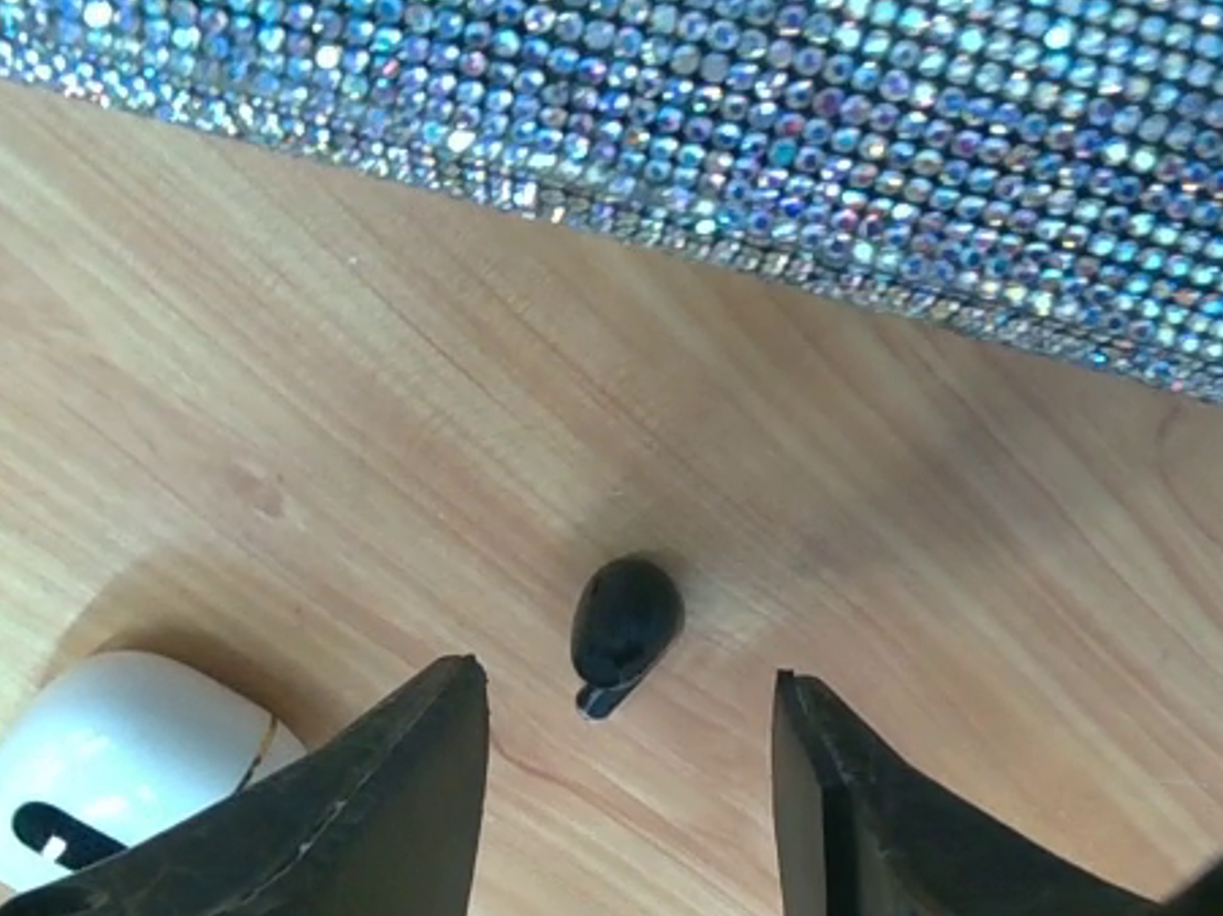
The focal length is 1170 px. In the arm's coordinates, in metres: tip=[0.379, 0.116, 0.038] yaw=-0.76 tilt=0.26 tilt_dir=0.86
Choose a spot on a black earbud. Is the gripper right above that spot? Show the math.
Black earbud: at (629, 604)
Going straight down, the gripper lands at: (629, 628)
Offset right in the picture ≈ 0.000 m
Offset up in the picture ≈ 0.001 m
Picture right, in the arm's axes = (cos(yaw), sin(yaw)) = (cos(-0.76), sin(-0.76)) = (0.725, -0.689)
Picture up, in the arm's axes = (-sin(yaw), cos(yaw)) = (0.689, 0.725)
Move = offset right × picture right + offset up × picture up = 0.000 × (0.725, -0.689) + 0.001 × (0.689, 0.725) = (0.001, 0.001) m
Target = tip + move = (0.379, 0.116) + (0.001, 0.001) = (0.380, 0.117) m
Distance to move = √(0.001² + 0.001²) = 0.001 m
Lined up (within 0.02 m)? 0.001 < 0.02, so yes
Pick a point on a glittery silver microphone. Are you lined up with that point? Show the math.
Glittery silver microphone: at (1110, 134)
Going straight down, the gripper lands at: (629, 628)
Offset right in the picture ≈ 0.041 m
Offset up in the picture ≈ 0.075 m
Picture right, in the arm's axes = (cos(yaw), sin(yaw)) = (cos(-0.76), sin(-0.76)) = (0.725, -0.689)
Picture up, in the arm's axes = (-sin(yaw), cos(yaw)) = (0.689, 0.725)
Move = offset right × picture right + offset up × picture up = 0.041 × (0.725, -0.689) + 0.075 × (0.689, 0.725) = (0.081, 0.026) m
Target = tip + move = (0.379, 0.116) + (0.081, 0.026) = (0.460, 0.142) m
Distance to move = √(0.081² + 0.026²) = 0.085 m
Lined up (within 0.02 m)? 0.085 ≥ 0.02, so no
